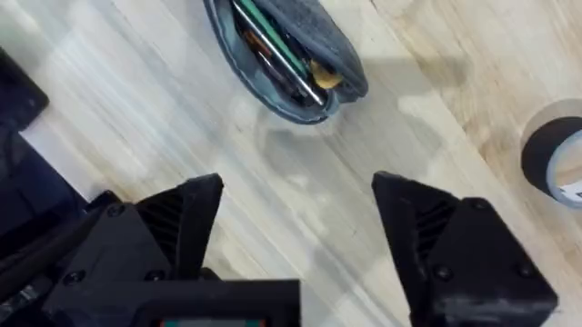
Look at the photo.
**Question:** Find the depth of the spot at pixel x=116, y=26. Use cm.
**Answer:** Around 39.1 centimetres.

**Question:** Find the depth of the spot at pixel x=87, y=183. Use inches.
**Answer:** I'd estimate 17.9 inches.

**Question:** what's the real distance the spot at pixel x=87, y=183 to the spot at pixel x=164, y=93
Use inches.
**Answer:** Estimated: 6.8 inches.

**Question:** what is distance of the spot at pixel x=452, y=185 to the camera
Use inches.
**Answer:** Approximately 16.1 inches.

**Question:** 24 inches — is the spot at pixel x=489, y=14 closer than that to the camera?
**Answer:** yes

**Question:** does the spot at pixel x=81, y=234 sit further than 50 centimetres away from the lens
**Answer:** no

